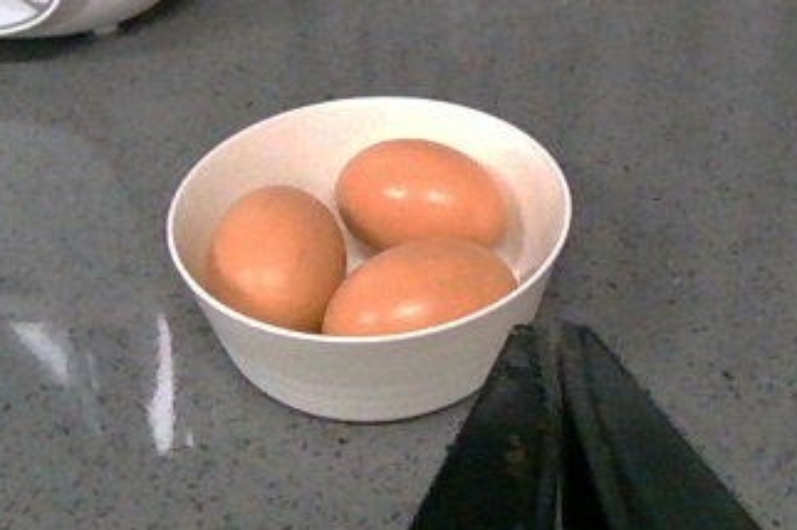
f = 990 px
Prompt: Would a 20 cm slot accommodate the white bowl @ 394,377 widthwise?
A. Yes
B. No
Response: A.

